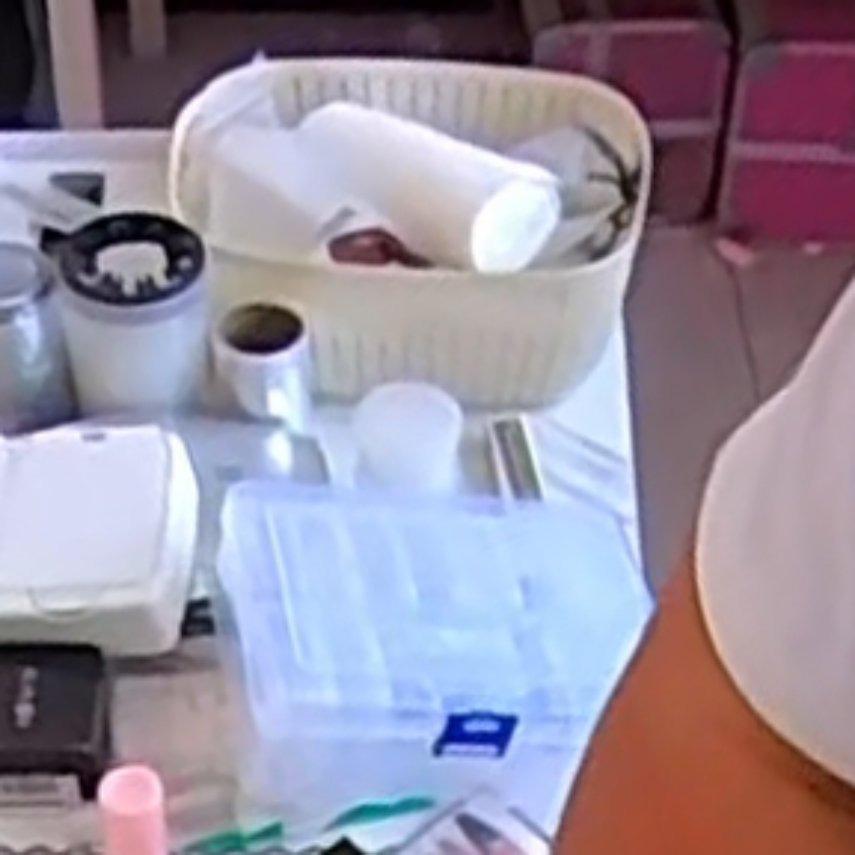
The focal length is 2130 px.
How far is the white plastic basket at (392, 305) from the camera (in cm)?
97.0
